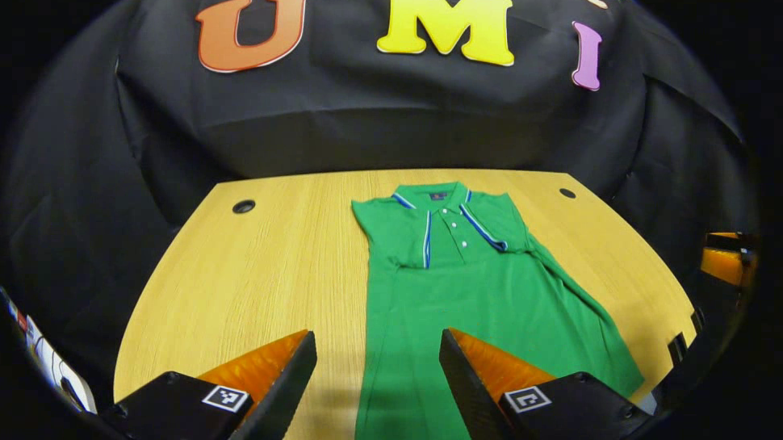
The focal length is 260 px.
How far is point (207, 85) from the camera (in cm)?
40.4
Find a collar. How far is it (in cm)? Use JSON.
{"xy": [409, 194], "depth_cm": 51.9}
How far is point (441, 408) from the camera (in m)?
0.189
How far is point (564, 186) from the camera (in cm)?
62.1
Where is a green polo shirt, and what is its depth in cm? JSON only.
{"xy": [467, 275], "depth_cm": 34.0}
